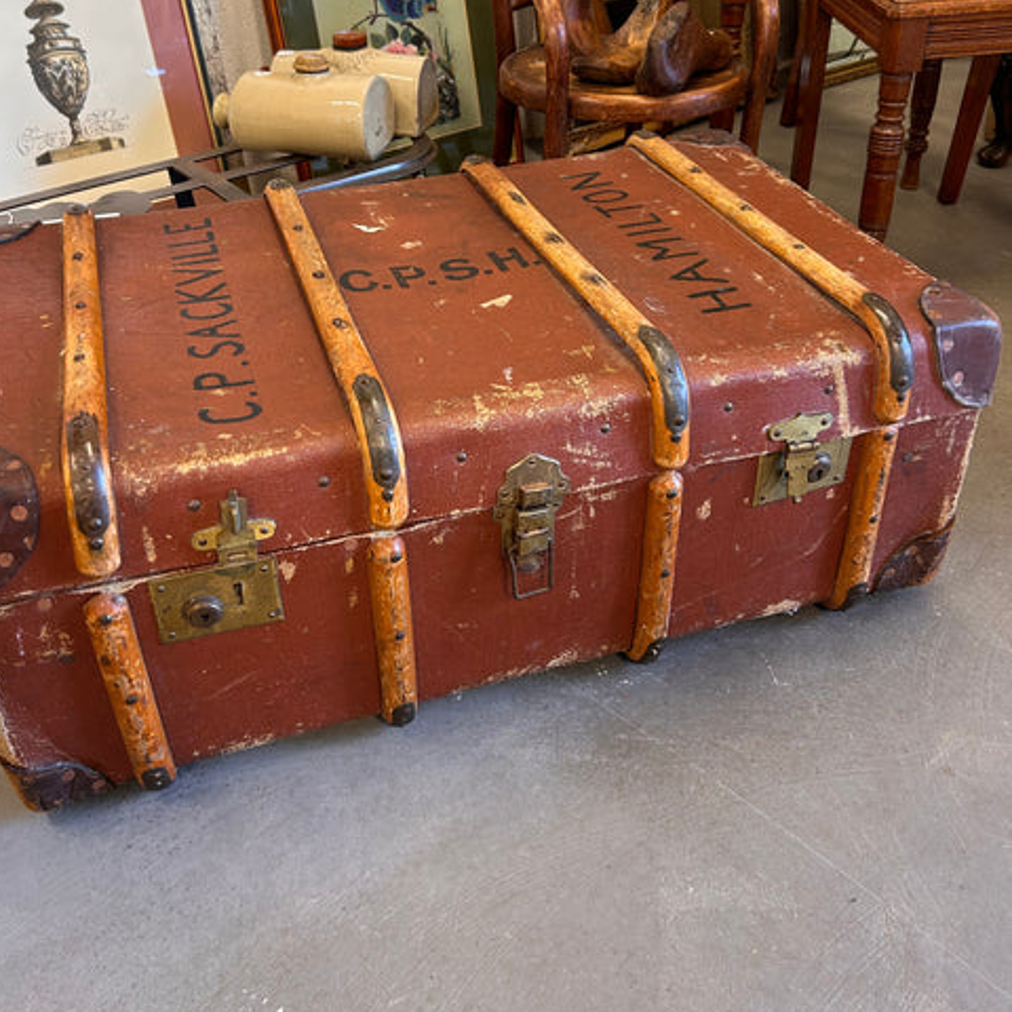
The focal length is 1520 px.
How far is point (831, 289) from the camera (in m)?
1.277
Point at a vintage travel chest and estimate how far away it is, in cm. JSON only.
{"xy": [418, 441], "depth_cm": 113.6}
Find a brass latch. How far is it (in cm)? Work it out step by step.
Position in the image: (222, 580)
Opposite edges: (167, 641), (268, 517)
Size in pixels = √((268 − 167)² + (641 − 517)²) = 160 px
Actual size ≈ 12.0 cm
Depth = focal length × actual size ÷ size in pixels = 1520 × 12.0 ÷ 160 = 114.0 cm
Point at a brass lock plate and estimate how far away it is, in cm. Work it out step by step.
Position in the image: (530, 521)
Opposite edges: (526, 597), (534, 454)
Size in pixels = √((534 − 526)² + (597 − 454)²) = 143 px
Actual size ≈ 11.1 cm
Depth = focal length × actual size ÷ size in pixels = 1520 × 11.1 ÷ 143 = 118.0 cm
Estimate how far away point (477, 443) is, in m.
1.150
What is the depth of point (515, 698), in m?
1.315
